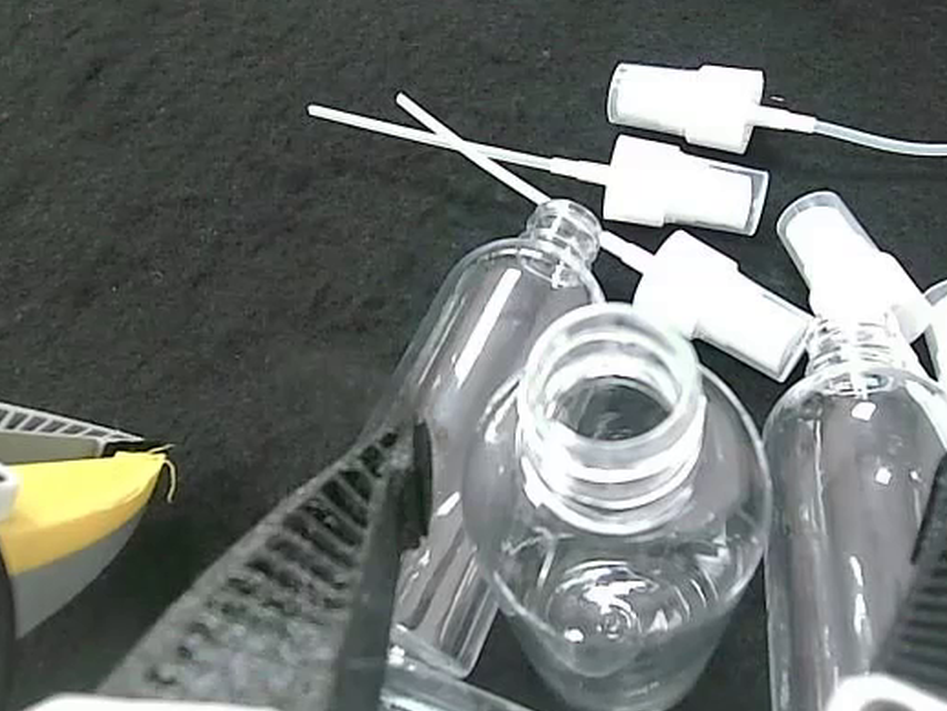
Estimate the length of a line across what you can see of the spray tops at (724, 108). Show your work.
Physical size ≈ 5.9 cm
Opposite edges: (610, 92), (816, 121)
Size in the image = √((816 − 610)² + (121 − 92)²) = 208 px
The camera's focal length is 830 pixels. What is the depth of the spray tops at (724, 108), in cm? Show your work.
Depth = focal length × physical size ÷ size in the image = 830 × 5.9 ÷ 208 = 23.5 cm
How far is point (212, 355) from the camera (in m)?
0.231
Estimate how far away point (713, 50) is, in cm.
26.4
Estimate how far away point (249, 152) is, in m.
0.270
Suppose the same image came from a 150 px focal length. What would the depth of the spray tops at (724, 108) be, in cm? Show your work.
Depth = focal length × physical size ÷ size in the image = 150 × 5.9 ÷ 208 = 4.3 cm
